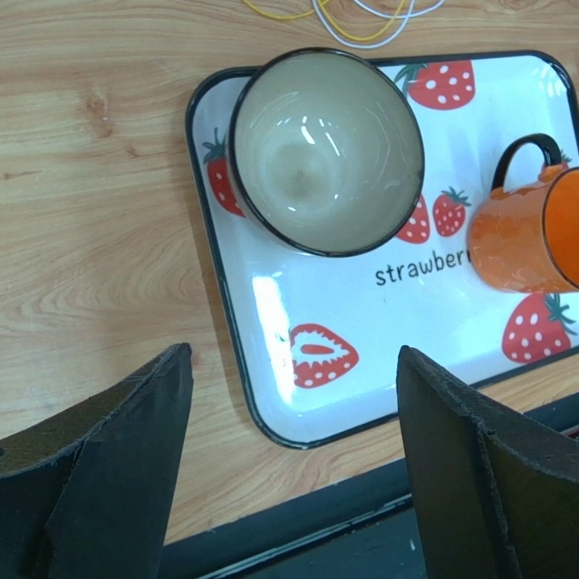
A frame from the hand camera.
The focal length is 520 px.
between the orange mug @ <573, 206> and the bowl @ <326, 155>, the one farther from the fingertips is the orange mug.
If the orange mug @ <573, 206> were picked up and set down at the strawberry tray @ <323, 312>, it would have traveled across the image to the left.
